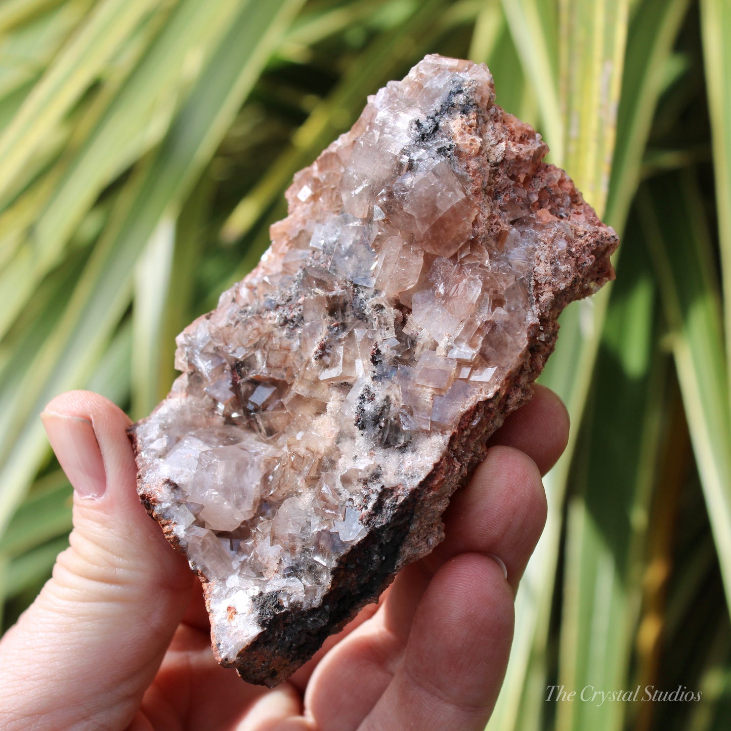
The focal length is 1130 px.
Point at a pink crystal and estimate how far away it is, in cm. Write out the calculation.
Location: (364, 362)
Edge pixels: (215, 652), (505, 117)
Size in pixels = sqrt((505 - 215)**2 + (652 - 117)**2) = 609 px
Real size ~ 10.8 cm
Depth = focal length * real size / size in pixels = 1130 * 10.8 / 609 = 20.0 cm
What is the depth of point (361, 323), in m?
0.203
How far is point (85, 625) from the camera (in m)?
0.204
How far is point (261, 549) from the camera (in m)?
0.197
